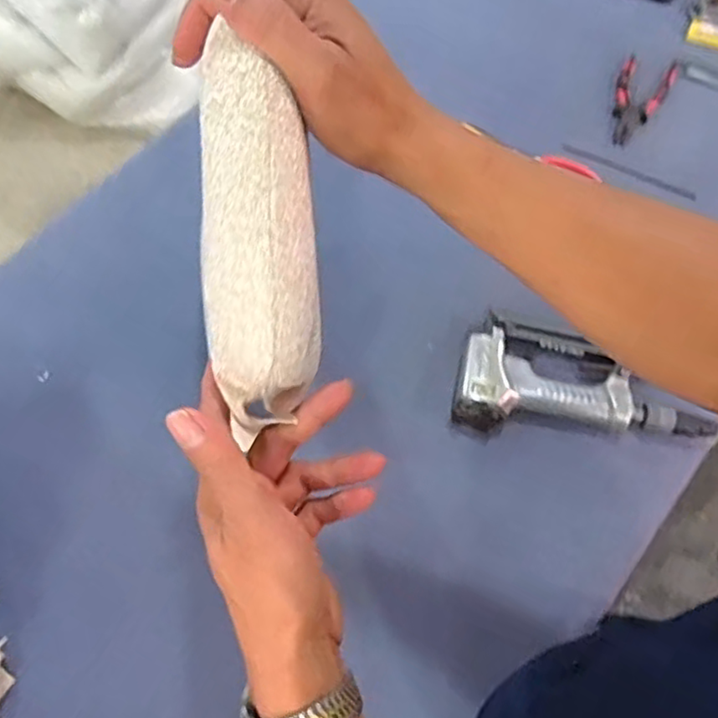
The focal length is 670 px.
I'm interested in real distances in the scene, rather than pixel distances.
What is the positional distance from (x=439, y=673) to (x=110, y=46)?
1.713 m

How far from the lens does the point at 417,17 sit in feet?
3.313

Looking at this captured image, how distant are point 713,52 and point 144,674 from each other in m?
1.040

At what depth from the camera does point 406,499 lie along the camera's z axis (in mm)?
663

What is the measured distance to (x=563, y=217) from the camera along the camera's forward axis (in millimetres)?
337

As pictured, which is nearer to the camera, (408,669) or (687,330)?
(687,330)

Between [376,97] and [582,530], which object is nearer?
[376,97]

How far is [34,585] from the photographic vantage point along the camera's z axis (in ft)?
2.017

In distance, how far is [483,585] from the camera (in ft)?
2.075

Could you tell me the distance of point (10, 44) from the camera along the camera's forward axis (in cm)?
166.4

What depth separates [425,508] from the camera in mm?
661

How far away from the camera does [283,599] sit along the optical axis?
0.907ft

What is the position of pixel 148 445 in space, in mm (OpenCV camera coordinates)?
(-227, 94, 701)

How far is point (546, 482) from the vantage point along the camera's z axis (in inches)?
26.51

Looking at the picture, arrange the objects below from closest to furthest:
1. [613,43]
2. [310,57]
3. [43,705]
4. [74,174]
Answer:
[310,57] < [43,705] < [613,43] < [74,174]

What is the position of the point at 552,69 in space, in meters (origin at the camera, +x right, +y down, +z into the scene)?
(0.264, -0.396, 0.964)

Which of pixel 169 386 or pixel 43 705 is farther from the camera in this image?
pixel 169 386

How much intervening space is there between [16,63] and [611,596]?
1.826 meters

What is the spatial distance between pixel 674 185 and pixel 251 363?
0.740 meters

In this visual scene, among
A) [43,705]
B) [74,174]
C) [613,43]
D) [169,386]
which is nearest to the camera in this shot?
[43,705]

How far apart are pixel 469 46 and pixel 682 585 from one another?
1.070 meters

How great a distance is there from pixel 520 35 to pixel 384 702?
88.3 centimetres

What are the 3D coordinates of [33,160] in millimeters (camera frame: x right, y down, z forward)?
(-927, -564, 1881)
